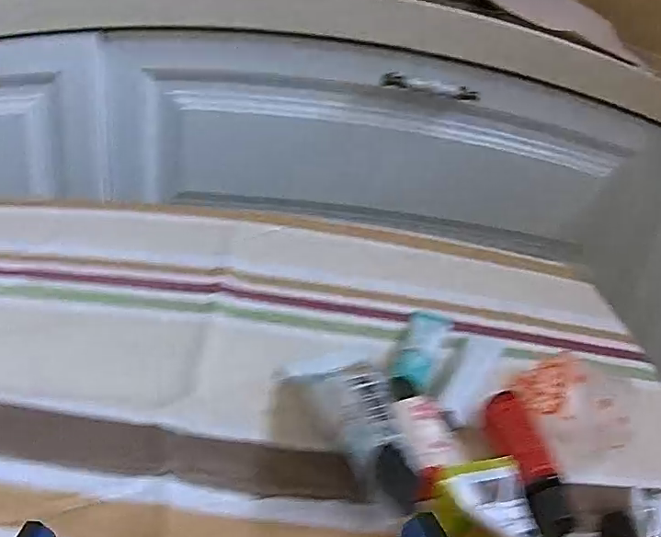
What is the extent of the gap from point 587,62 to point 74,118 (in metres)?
0.65

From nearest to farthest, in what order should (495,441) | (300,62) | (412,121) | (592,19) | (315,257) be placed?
(495,441), (315,257), (300,62), (412,121), (592,19)

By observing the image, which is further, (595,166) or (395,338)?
(595,166)

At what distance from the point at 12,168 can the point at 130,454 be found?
593mm

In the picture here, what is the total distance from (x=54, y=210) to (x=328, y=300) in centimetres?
22.8

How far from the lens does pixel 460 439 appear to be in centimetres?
24.8

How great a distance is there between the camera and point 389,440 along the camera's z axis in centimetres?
17.7

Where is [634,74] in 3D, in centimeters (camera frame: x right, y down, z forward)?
(41.8, -27.9, 65.7)

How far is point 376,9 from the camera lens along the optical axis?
60.8 cm

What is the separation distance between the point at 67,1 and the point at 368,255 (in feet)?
1.55

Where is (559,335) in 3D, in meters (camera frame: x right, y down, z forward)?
(0.153, 0.037, 0.352)

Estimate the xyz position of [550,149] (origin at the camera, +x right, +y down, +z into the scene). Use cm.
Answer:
(30.3, -17.2, 72.5)

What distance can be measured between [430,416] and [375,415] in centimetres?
3.9

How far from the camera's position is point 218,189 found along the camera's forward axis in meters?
0.72

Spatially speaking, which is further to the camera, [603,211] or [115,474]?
[603,211]

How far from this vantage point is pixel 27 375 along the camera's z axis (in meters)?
0.23

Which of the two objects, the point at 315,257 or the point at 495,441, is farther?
the point at 315,257

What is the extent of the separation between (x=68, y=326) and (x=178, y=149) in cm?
45.6

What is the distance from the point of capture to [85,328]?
27.4cm

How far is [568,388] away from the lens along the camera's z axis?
26.8 centimetres

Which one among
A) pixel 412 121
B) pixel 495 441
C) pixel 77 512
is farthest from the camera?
pixel 412 121

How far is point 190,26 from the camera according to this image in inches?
23.74

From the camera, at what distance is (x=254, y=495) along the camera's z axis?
20.1cm
